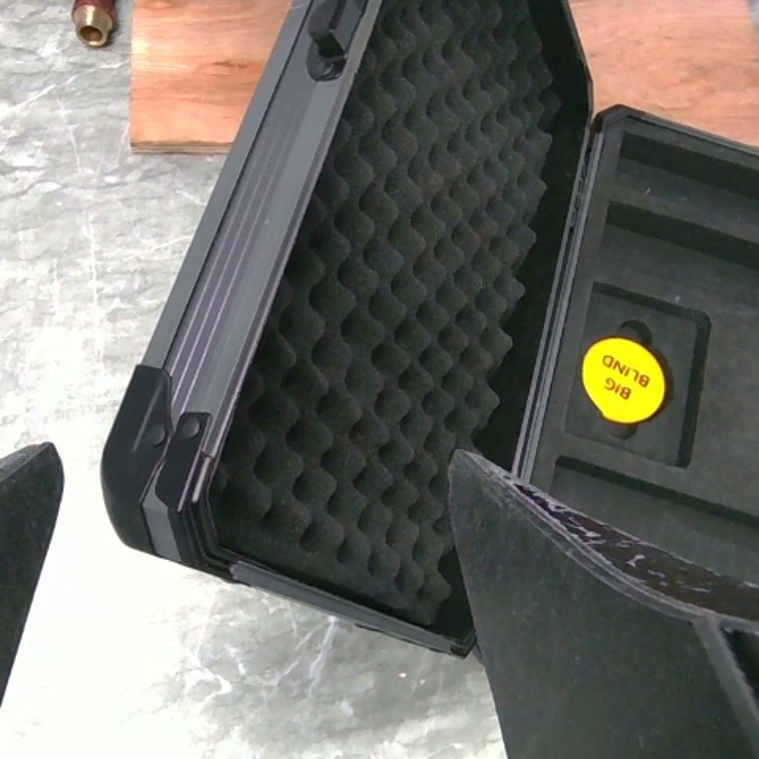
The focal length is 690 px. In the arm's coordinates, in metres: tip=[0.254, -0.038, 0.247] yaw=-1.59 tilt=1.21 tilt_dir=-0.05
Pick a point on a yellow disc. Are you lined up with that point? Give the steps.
Yellow disc: at (623, 378)
Going straight down, the gripper lands at: (242, 508)
Error right in the image ≈ 0.211 m
Error up in the image ≈ 0.094 m
Image right, in the arm's axes = (cos(yaw), sin(yaw)) = (cos(-1.59), sin(-1.59)) = (-0.019, -1.000)
Image up, in the arm's axes = (-sin(yaw), cos(yaw)) = (1.000, -0.019)
Move = error right × image right + error up × image up = 0.211 × (-0.019, -1.000) + 0.094 × (1.000, -0.019) = (0.090, -0.213) m
New position = tip + move = (0.254, -0.038) + (0.090, -0.213) = (0.344, -0.251) m
Length of the move = √(0.090² + (-0.213)²) = 0.231 m
Lined up (within 0.02 m)? 0.231 ≥ 0.02, so no
